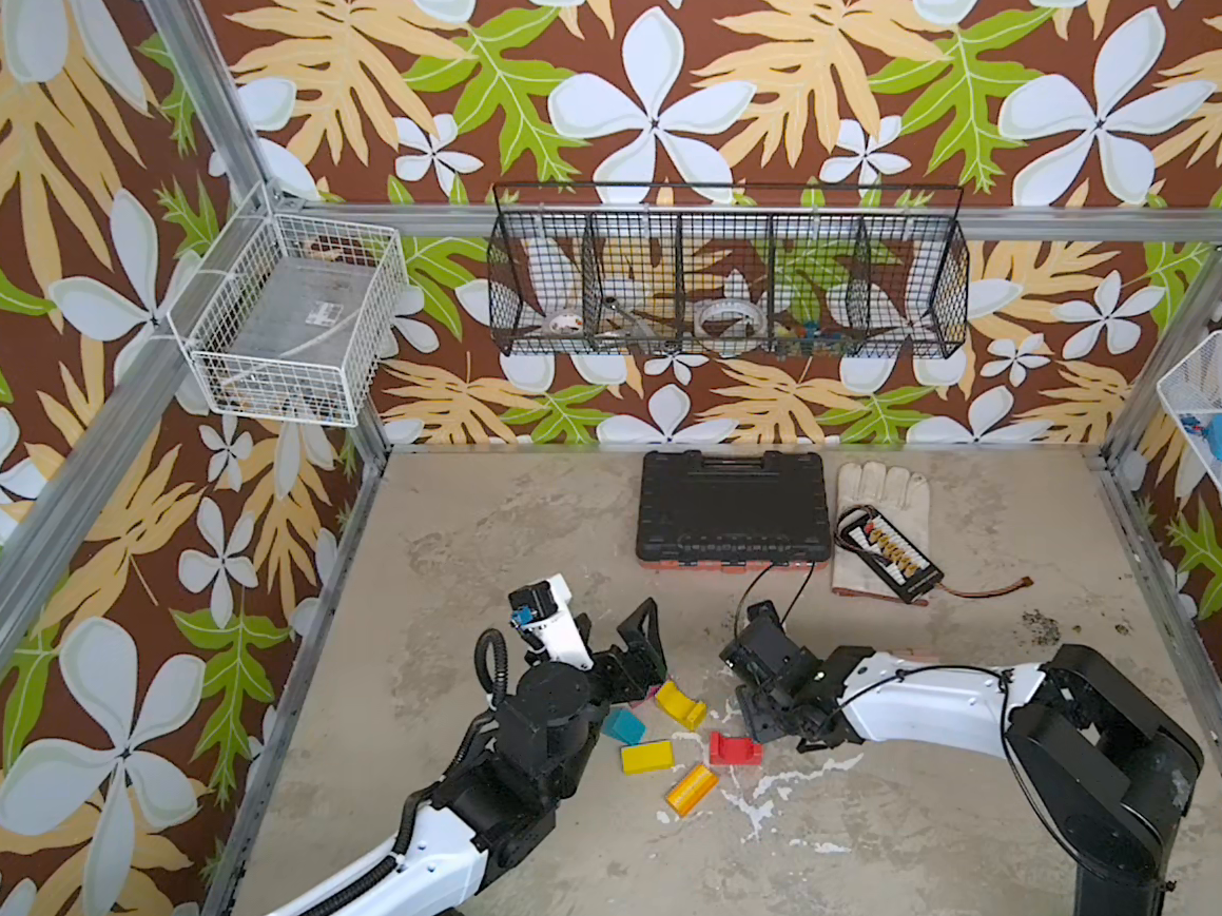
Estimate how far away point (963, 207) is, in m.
0.913
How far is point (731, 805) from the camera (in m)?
0.877
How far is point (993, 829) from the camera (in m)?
0.865
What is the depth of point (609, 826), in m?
0.864
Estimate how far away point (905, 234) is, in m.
0.947
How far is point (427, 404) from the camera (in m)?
1.202
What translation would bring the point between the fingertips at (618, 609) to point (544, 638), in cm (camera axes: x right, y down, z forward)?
-5.3, 1.3, -11.0
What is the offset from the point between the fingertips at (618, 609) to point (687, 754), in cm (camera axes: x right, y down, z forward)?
6.9, 18.2, 11.4
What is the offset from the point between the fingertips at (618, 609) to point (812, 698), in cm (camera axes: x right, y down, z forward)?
18.4, 6.6, -11.6
